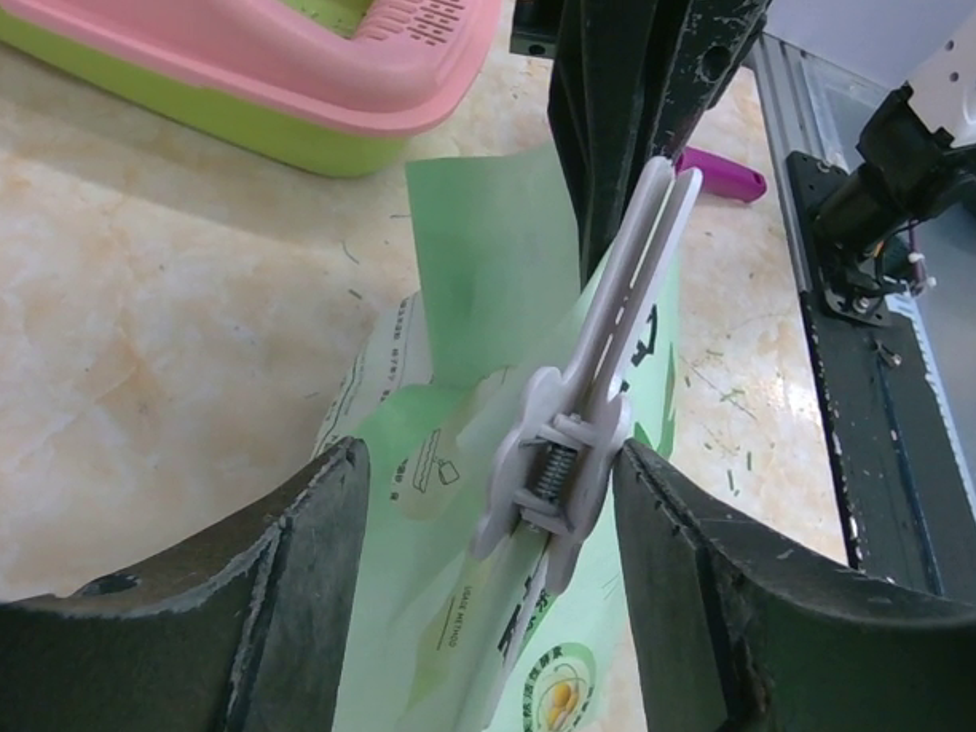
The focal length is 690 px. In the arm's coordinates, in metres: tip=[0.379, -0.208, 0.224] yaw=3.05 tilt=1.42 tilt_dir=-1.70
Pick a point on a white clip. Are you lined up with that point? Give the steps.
White clip: at (584, 417)
Going straight down, the gripper lands at: (489, 456)
Offset right in the image ≈ 0.019 m
Offset up in the image ≈ 0.008 m
Image right, in the arm's axes = (cos(yaw), sin(yaw)) = (cos(3.05), sin(3.05)) = (-0.996, 0.091)
Image up, in the arm's axes = (-sin(yaw), cos(yaw)) = (-0.091, -0.996)
Move = offset right * image right + offset up * image up = 0.019 * (-0.996, 0.091) + 0.008 * (-0.091, -0.996) = (-0.020, -0.006) m
New position = tip + move = (0.379, -0.208) + (-0.020, -0.006) = (0.359, -0.214) m
Length of the move = sqrt((-0.020)^2 + (-0.006)^2) = 0.021 m
Lined up (within 0.02 m)? 0.021 >= 0.02, so no
